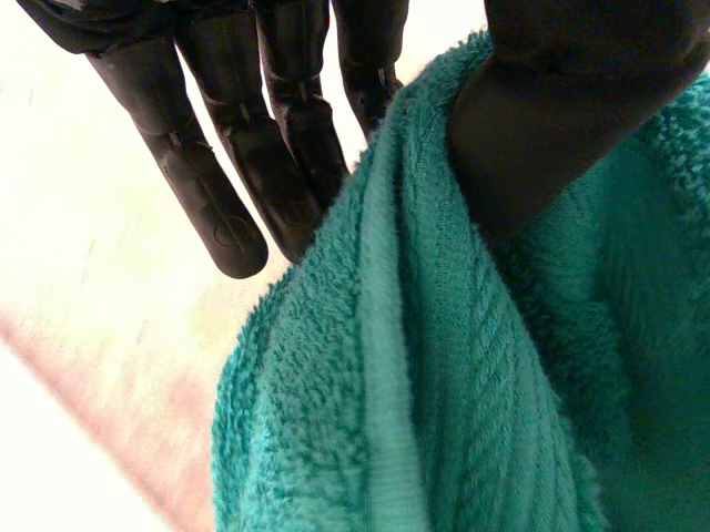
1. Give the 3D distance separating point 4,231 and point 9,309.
~93 millimetres
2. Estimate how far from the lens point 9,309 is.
~502 millimetres
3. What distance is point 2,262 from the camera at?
~504 millimetres
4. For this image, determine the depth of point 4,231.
~509 millimetres
